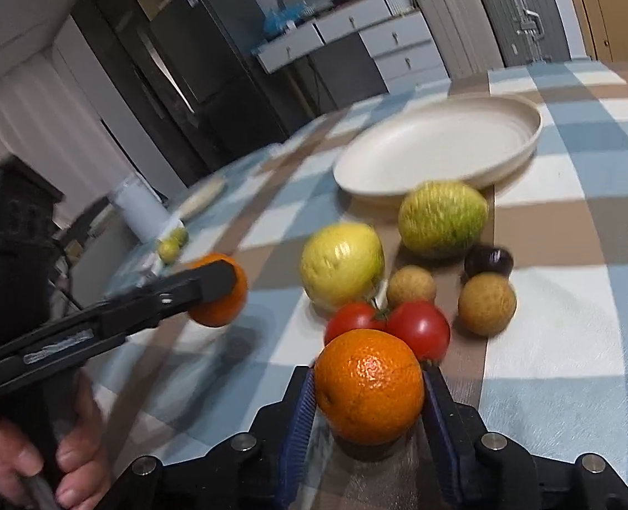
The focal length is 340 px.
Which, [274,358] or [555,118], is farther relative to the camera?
[555,118]

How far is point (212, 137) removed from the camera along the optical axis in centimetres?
247.0

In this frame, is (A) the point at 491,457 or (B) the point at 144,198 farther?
(B) the point at 144,198

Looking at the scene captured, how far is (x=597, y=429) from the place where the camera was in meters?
0.081

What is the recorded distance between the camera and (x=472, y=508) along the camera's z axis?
0.050 m

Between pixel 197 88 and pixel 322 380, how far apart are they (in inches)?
97.54

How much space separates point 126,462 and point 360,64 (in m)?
2.374

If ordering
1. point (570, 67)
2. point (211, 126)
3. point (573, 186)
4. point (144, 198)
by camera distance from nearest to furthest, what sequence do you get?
point (573, 186), point (570, 67), point (144, 198), point (211, 126)

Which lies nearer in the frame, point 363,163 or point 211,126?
point 363,163

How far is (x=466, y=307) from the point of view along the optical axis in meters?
0.138

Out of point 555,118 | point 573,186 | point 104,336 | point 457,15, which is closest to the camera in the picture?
point 104,336

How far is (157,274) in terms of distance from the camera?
0.753 metres

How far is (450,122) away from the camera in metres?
0.330

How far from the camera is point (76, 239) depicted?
130.0 cm

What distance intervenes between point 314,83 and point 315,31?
61.8 cm

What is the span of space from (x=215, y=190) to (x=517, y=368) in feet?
3.146

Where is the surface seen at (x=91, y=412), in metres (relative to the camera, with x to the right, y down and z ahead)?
(-0.145, 0.091, 0.163)

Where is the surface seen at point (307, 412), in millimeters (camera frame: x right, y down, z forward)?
(-3, 48, 97)

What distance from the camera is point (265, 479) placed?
63 mm

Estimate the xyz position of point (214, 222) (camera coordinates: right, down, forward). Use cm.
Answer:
(-14.8, -5.0, 48.9)

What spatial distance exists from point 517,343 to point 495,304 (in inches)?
0.92

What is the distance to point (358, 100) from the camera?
7.327 ft

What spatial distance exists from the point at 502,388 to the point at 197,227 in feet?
2.751
